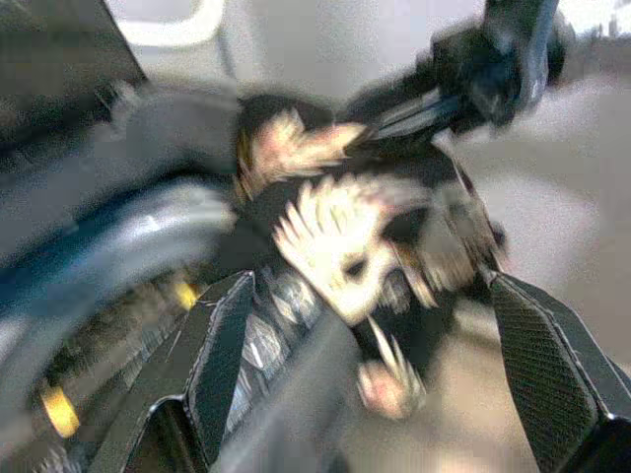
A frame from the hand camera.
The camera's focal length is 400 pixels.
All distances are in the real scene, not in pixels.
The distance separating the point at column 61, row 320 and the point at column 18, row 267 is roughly 9.1 cm.
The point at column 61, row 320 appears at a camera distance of 48.4 cm.
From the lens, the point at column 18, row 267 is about 42.7 cm away.
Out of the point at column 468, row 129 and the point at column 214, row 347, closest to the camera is the point at column 214, row 347.
